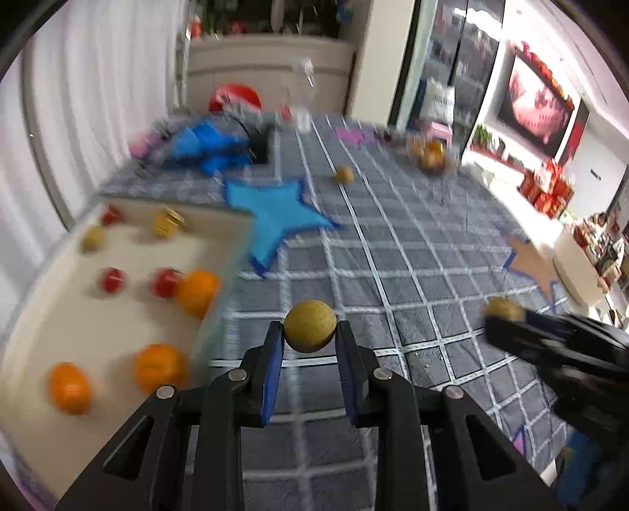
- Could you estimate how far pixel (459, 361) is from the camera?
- 17.0 cm
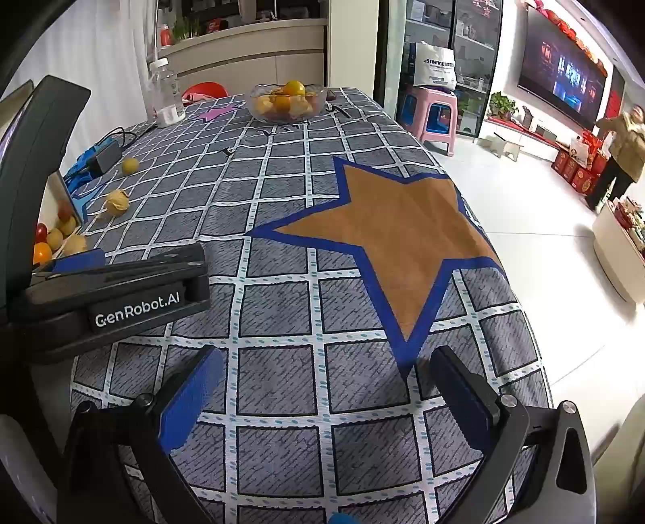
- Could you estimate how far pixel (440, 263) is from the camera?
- 14.1 cm
